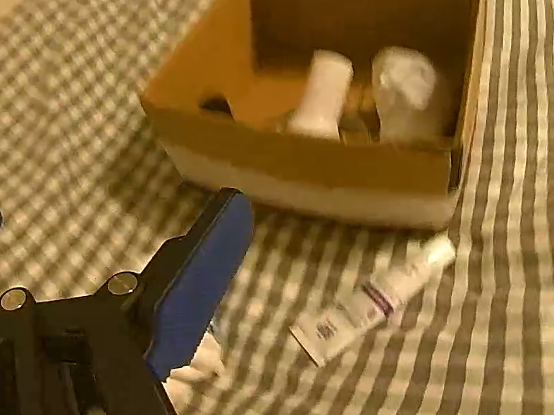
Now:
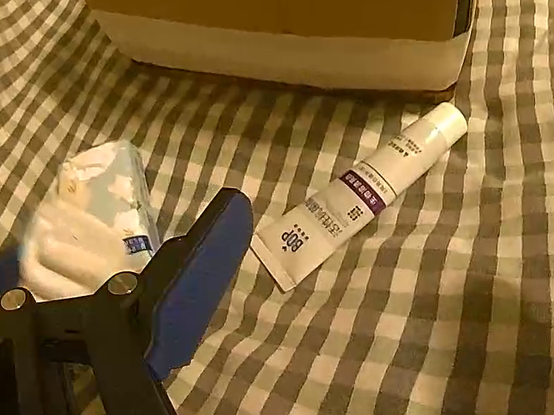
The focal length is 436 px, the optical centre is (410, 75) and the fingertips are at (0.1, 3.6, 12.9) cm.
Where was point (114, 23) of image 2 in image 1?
[178, 156]
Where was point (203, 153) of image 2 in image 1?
[252, 262]
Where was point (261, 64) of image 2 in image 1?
[298, 201]
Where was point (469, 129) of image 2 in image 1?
[457, 257]
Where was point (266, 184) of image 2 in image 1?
[303, 288]
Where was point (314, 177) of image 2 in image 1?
[341, 287]
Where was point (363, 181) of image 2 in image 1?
[377, 292]
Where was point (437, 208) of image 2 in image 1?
[431, 312]
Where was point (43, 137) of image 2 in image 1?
[112, 235]
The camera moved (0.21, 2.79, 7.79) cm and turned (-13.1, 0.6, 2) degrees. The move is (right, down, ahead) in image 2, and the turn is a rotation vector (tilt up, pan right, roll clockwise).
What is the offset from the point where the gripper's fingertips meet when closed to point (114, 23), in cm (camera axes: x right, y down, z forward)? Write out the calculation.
In image 1: (178, 156)
Lens distortion: too large to triangulate
Depth ≈ 20.4 cm
Right of the camera ≈ -16.8 cm
Down from the camera ≈ -2.9 cm
Offset = (right, down, depth) - fingertips = (-16.8, -2.9, 20.4) - (0.1, 3.6, 12.9) = (-16.9, -6.5, 7.5) cm
Between the fingers? no
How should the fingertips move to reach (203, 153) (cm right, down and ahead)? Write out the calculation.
In image 1: (252, 262)
Lens distortion: large, but it mostly cancels out here
With the camera's turn undone = (252, 262) rotated by (13.1, -0.6, -2) degrees = (262, 158)
Parallax in x = 262 - 203 = 59 px
Pixels from centre = 262 - 410 = -148 px
Depth = (focal length * move right - pixels from centre * move ahead) / parallax = (436 * 0.21 - (-148) * 7.79) / 59 = (91.56 - (-1152.92)) / 59 = 1244.48 / 59 = 21.1 cm
Right of the camera ≈ -11.1 cm
Down from the camera ≈ 4.2 cm
Offset = (right, down, depth) - fingertips = (-11.1, 4.2, 21.1) - (0.1, 3.6, 12.9) = (-11.2, 0.6, 8.2) cm
Between the fingers? no
